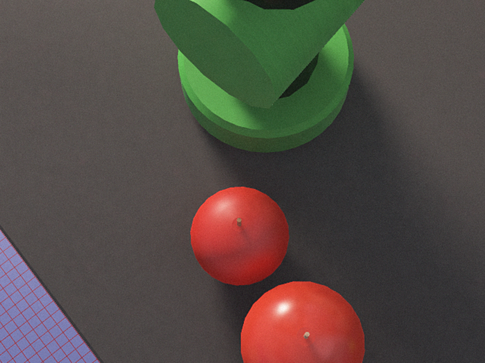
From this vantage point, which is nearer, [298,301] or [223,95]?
[298,301]

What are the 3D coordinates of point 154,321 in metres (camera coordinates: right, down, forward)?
(-0.056, 0.089, 0.515)

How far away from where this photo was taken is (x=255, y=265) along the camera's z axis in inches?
18.83

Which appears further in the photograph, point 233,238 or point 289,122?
point 289,122

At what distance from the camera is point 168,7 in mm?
443

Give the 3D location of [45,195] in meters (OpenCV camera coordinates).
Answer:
(-0.131, 0.009, 0.541)

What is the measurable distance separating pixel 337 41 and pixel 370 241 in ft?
0.438

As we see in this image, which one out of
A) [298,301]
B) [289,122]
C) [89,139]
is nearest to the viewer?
[298,301]

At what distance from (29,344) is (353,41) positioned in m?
1.033

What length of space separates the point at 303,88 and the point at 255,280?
0.423 ft

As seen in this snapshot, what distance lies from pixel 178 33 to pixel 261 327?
0.174m

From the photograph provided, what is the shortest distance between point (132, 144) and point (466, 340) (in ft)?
0.830

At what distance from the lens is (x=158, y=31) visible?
22.73 inches

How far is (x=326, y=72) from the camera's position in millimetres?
528

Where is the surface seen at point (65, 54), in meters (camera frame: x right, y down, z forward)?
(-0.125, -0.090, 0.572)

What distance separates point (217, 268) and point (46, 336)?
102.1 cm

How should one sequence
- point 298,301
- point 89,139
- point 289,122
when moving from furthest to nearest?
point 89,139 → point 289,122 → point 298,301

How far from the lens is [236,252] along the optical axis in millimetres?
474

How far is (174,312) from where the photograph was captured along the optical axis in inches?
20.32

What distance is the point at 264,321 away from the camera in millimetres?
455

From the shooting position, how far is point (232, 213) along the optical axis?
478 millimetres

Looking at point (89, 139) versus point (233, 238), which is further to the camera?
point (89, 139)

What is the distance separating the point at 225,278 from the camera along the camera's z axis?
487 mm
